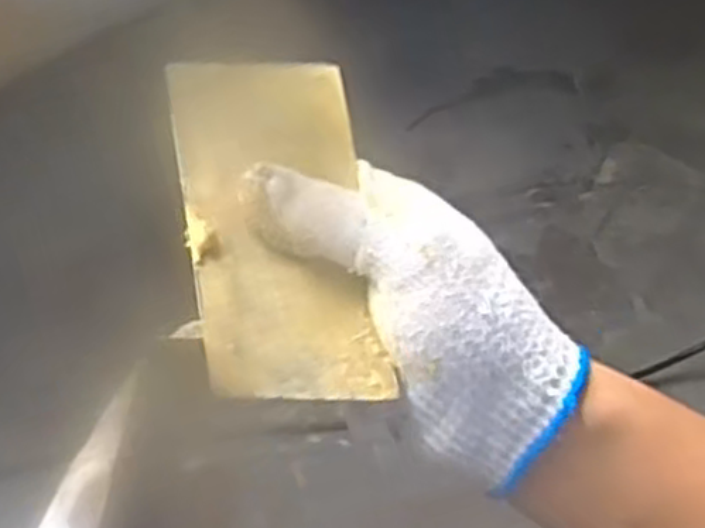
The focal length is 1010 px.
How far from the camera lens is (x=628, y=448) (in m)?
0.358

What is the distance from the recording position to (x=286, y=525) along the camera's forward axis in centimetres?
147.2

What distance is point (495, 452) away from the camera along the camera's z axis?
1.185 ft

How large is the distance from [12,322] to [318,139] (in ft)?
4.473

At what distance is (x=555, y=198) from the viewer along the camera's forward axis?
1738 millimetres

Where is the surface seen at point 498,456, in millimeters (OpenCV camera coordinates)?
(52, 69, 362)

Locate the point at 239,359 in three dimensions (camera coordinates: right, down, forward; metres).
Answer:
(-0.036, 0.031, 0.320)

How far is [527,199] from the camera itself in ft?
5.739

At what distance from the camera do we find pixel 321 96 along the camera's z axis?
388 mm

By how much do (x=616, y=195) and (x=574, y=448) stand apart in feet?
4.667

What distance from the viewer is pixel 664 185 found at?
1.700m

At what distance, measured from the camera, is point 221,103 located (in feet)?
1.201

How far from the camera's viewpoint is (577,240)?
1740 mm

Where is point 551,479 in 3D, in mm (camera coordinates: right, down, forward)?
(73, 79, 372)
